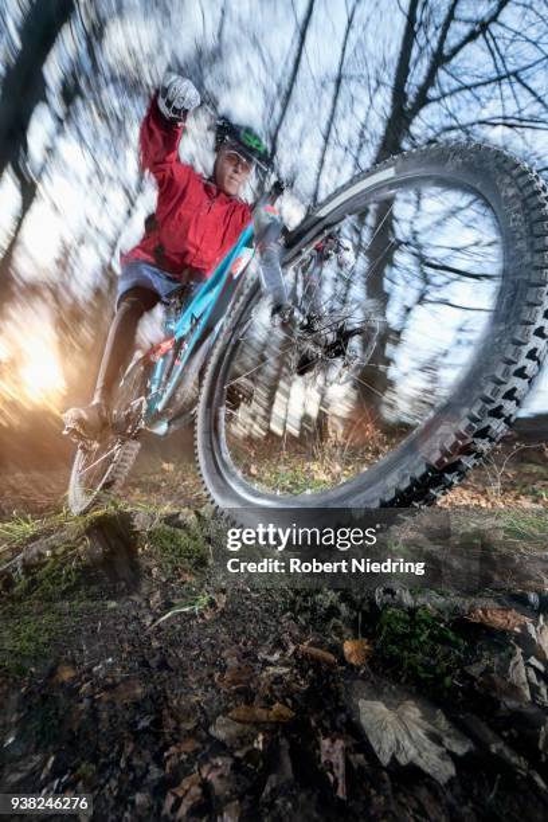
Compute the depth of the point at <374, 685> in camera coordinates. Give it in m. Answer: 0.77
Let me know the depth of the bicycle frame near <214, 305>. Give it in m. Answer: 1.55
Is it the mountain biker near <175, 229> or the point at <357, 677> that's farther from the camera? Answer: mountain biker near <175, 229>
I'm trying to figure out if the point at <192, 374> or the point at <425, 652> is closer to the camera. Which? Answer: point at <425, 652>
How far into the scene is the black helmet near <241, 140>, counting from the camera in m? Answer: 1.58
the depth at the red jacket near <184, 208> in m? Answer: 1.76
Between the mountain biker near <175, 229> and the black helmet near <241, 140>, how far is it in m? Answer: 0.41
